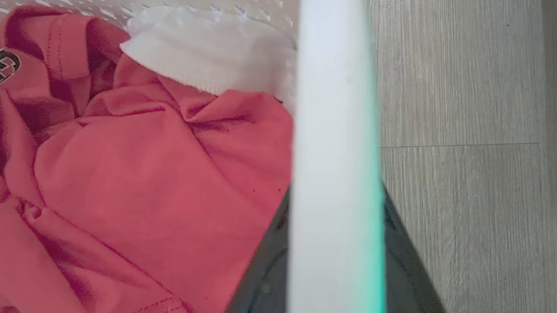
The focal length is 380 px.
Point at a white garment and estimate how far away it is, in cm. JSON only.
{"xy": [219, 50], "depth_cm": 18.0}
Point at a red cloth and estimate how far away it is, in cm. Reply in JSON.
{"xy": [97, 176], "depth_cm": 16.6}
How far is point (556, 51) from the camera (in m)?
0.34
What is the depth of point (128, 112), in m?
0.18
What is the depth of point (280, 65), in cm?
18.9
